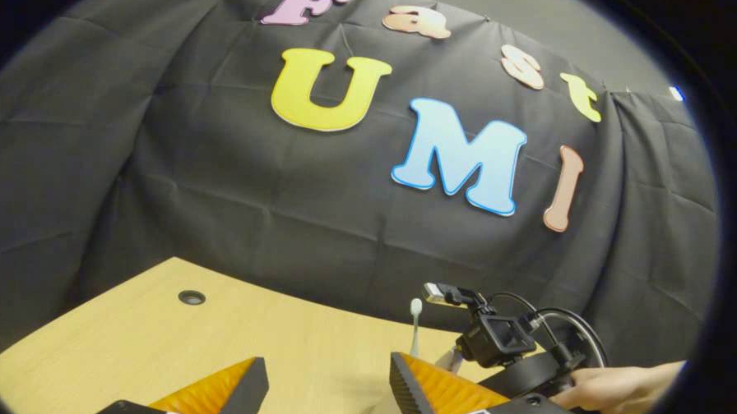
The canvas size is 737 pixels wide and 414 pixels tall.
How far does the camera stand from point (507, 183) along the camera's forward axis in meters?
0.786

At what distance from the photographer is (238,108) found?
737mm

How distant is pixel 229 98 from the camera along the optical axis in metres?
0.733

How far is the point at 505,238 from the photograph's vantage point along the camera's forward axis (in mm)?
780

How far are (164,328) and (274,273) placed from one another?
1.477 ft

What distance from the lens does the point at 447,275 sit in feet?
2.532

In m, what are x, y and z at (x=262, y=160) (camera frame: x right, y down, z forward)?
(-0.314, -0.168, 0.744)

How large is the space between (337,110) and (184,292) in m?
0.718

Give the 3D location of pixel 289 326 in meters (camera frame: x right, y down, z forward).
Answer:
(-0.156, 0.273, 0.462)

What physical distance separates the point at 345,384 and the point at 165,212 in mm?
835

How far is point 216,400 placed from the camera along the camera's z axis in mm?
67

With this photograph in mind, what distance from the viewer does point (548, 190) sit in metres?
0.791

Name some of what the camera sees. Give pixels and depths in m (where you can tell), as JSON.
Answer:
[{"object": "tabletop", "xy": [132, 349], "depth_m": 0.208}, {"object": "toothbrush", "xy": [414, 325]}]

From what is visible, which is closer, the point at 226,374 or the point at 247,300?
the point at 226,374

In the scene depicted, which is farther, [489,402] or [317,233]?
[317,233]

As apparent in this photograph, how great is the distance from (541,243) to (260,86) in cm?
113.4

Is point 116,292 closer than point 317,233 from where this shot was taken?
Yes

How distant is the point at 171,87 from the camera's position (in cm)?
70.9
